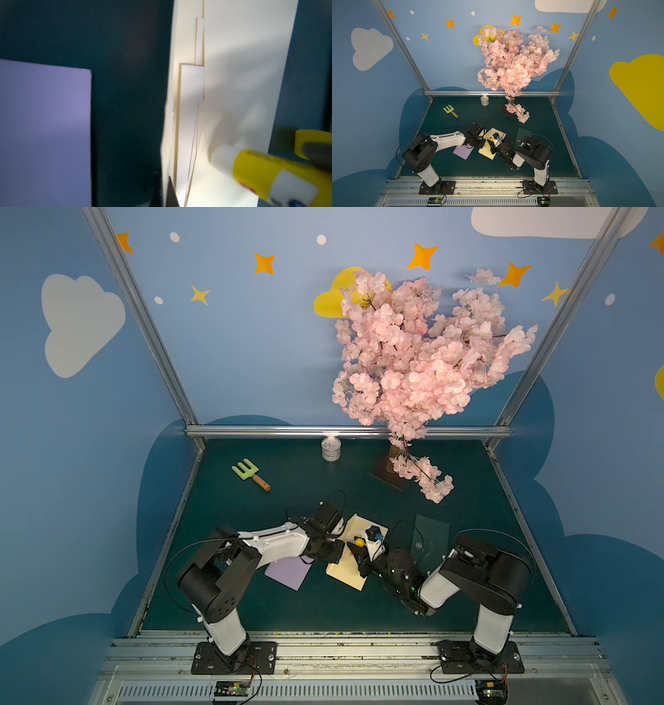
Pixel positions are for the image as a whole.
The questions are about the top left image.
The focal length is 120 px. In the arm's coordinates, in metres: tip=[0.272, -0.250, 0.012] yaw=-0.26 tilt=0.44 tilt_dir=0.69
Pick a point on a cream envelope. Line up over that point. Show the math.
Cream envelope: at (233, 72)
Where the gripper would land: (164, 175)
Offset right in the image ≈ 0.060 m
Offset up in the image ≈ 0.080 m
Image right, in the arm's axes = (cos(yaw), sin(yaw)) = (cos(-0.26), sin(-0.26)) = (0.966, -0.257)
Image up, in the arm's axes = (-sin(yaw), cos(yaw)) = (0.257, 0.966)
Move = offset right × image right + offset up × image up = 0.060 × (0.966, -0.257) + 0.080 × (0.257, 0.966) = (0.079, 0.062) m
Target = tip + move = (0.272, -0.250) + (0.079, 0.062) = (0.351, -0.188) m
Length of the move = √(0.079² + 0.062²) = 0.100 m
Lined up before moving (within 0.02 m)? 0.100 ≥ 0.02, so no
